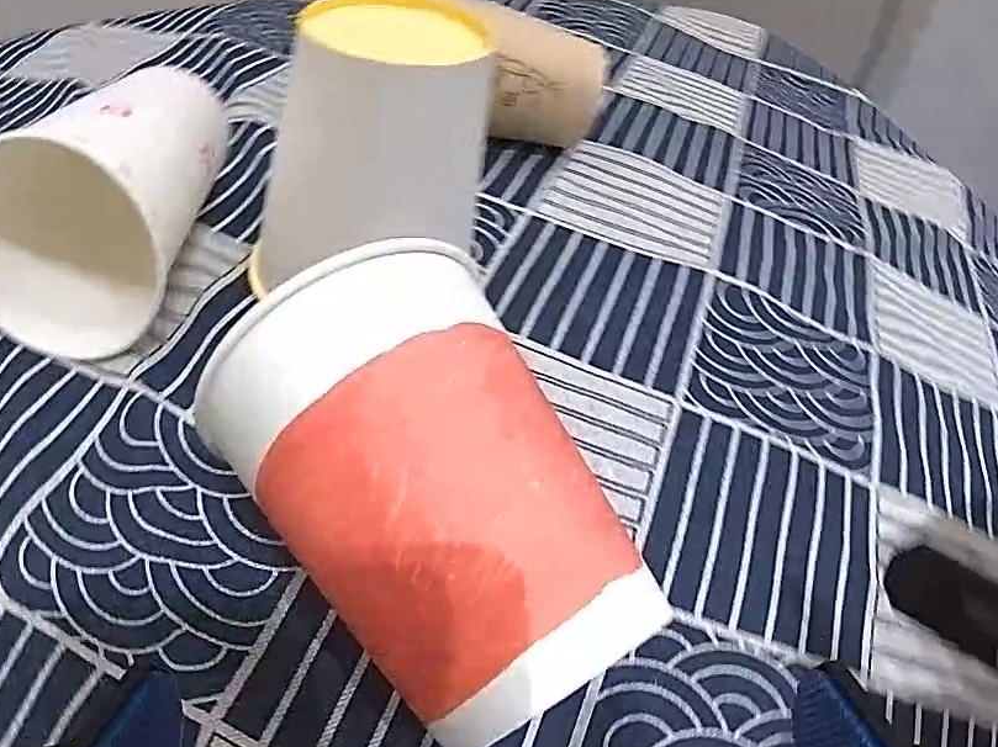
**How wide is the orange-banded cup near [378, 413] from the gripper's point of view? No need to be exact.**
6 cm.

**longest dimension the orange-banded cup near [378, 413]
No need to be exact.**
9 cm.

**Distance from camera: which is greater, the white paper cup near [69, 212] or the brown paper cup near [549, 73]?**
The brown paper cup.

